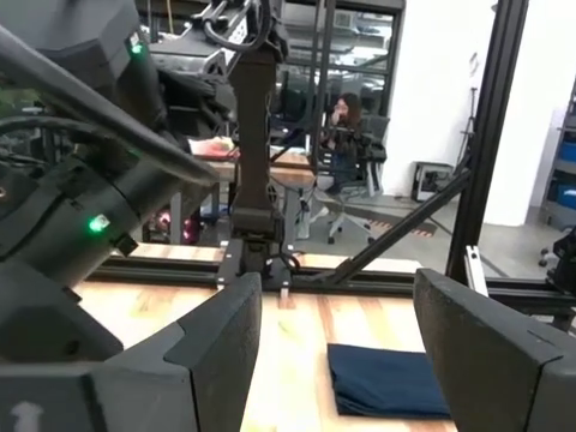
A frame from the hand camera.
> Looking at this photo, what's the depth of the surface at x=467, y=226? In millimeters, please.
About 672 millimeters.
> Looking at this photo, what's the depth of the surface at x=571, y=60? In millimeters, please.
About 4389 millimeters.
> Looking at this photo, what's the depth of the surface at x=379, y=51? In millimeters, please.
About 4718 millimeters.
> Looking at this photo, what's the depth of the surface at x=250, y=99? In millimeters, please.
About 516 millimeters.
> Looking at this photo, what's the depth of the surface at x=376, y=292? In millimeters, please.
About 700 millimeters.
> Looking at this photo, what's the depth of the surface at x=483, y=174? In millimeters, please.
About 647 millimeters.
